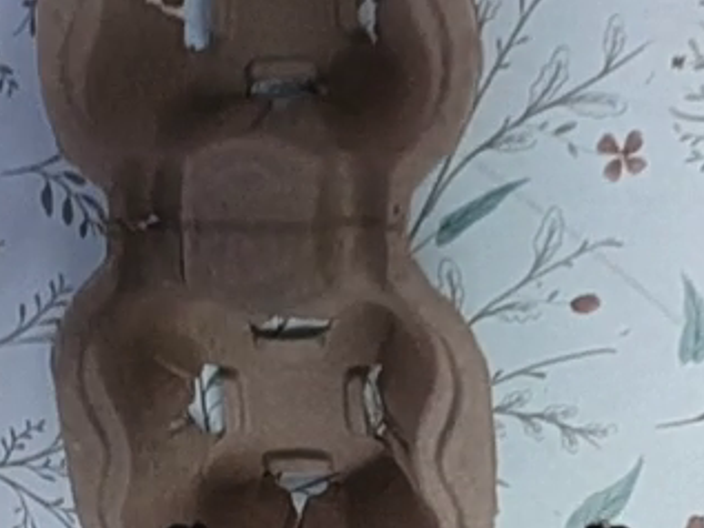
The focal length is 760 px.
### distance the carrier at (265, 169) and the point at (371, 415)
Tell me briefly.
Roughly 8.6 centimetres.

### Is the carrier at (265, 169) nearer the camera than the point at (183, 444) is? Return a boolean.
true

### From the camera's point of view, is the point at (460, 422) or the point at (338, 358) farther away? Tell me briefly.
The point at (338, 358) is farther.

